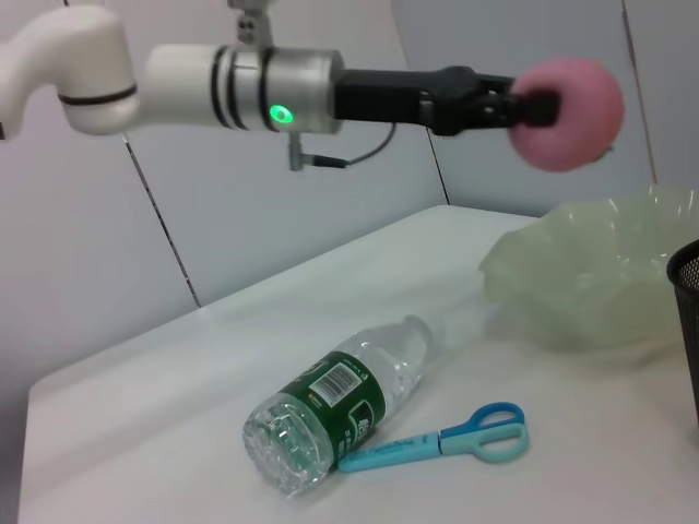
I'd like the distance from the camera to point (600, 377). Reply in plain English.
The z-distance from the camera to point (600, 377) is 447 millimeters.
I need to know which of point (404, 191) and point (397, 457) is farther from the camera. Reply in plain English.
Out of point (404, 191) and point (397, 457), the one further from the camera is point (404, 191).
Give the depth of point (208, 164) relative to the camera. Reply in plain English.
From the look of it, point (208, 164) is 864 millimeters from the camera.
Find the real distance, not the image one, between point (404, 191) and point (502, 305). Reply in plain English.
Going straight from point (404, 191) to point (502, 305) covers 521 millimeters.
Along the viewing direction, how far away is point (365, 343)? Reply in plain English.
Along the camera's viewing axis, point (365, 343) is 472 millimeters out.
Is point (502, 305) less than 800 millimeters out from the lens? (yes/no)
Yes.
